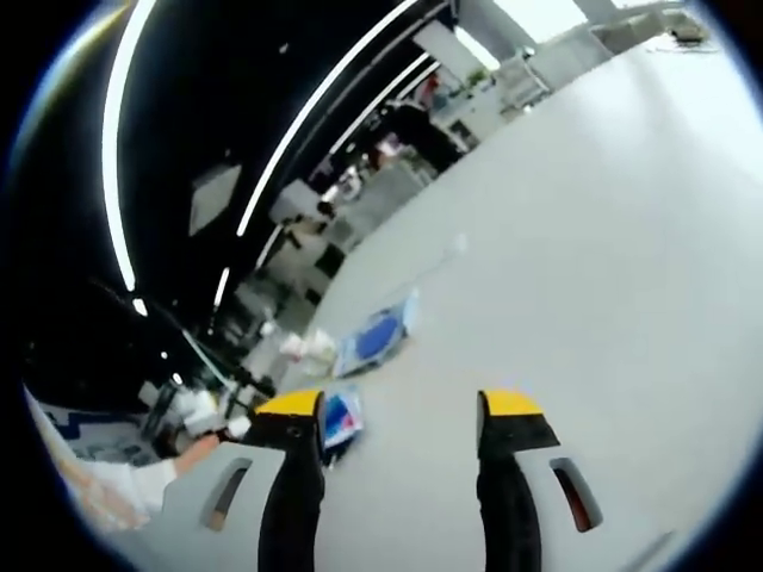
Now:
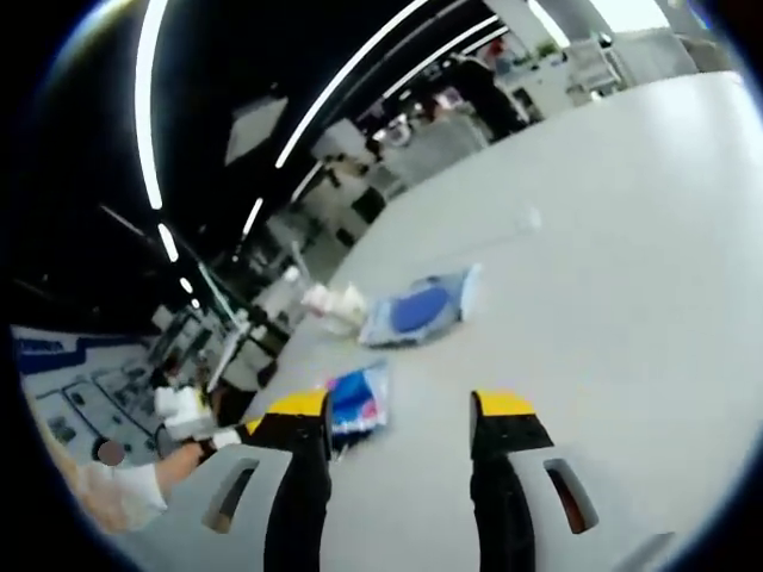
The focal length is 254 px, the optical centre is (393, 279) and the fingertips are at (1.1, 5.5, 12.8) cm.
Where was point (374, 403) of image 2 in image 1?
[351, 417]
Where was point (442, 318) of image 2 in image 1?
[394, 339]
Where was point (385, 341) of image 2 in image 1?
[354, 368]
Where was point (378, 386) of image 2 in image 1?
[352, 401]
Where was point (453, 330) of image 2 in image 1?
[402, 348]
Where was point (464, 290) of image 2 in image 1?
[405, 312]
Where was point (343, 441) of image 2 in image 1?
[331, 452]
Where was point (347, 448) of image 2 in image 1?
[336, 458]
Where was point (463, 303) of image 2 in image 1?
[405, 323]
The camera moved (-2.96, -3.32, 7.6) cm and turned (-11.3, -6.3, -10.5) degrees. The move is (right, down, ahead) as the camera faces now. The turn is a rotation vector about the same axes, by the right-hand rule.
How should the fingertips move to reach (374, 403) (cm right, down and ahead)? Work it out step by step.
Match in image 1: (351, 417)
Lens distortion: too large to triangulate
Depth ≈ 28.4 cm
Right of the camera ≈ -2.3 cm
Down from the camera ≈ 15.2 cm
Offset = (right, down, depth) − fingertips = (-2.3, 15.2, 28.4) − (1.1, 5.5, 12.8) = (-3.4, 9.7, 15.6) cm
Would closing now pinch that exact spot? no
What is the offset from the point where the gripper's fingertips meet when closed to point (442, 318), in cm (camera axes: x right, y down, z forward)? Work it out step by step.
Match in image 1: (394, 339)
Lens distortion: small
With the camera's turn undone = (394, 339) rotated by (11.3, 6.3, 10.5) degrees = (415, 290)
Disparity in y = 290 − 318 = -28 px
Pixels from centre = 290 − 279 = 11 px
Depth = (focal length × move down − pixels from centre × move ahead) ÷ disparity = (254 × (-3.32) − 11 × 7.6) ÷ (-28) = (-843.28 − 83.6) ÷ (-28) = -926.88 ÷ (-28) = 33.1 cm
Right of the camera ≈ 6.6 cm
Down from the camera ≈ 5.2 cm
Offset = (right, down, depth) − fingertips = (6.6, 5.2, 33.1) − (1.1, 5.5, 12.8) = (5.5, -0.3, 20.3) cm
Would closing now pinch that exact spot? no
